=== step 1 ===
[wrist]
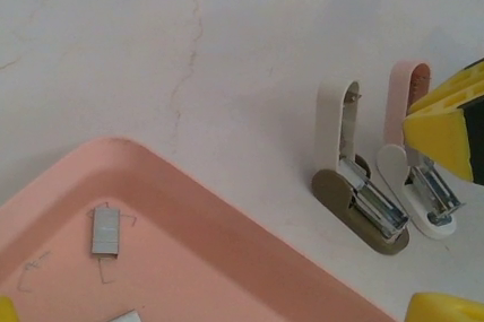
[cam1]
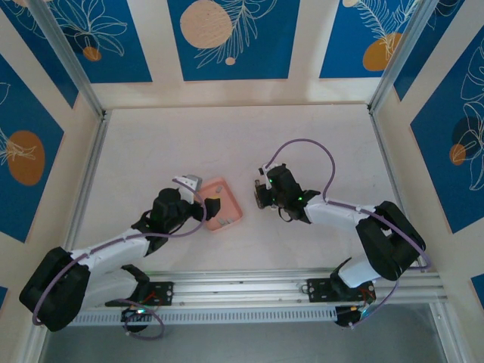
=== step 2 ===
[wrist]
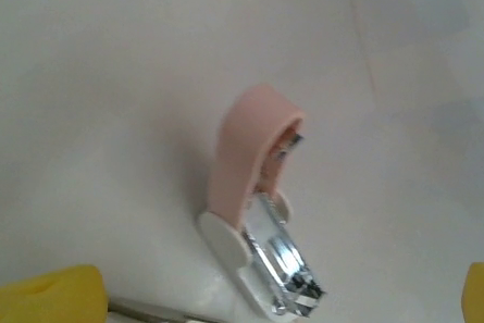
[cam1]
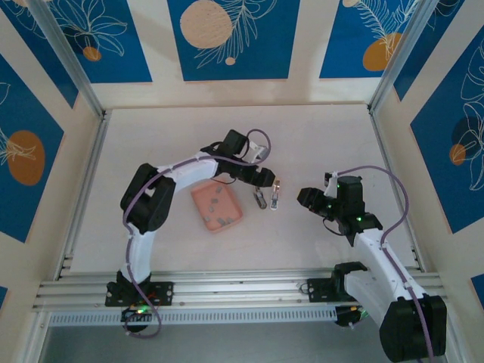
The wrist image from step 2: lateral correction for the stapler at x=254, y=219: left 10 mm
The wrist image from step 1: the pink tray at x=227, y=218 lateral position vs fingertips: right 8 mm
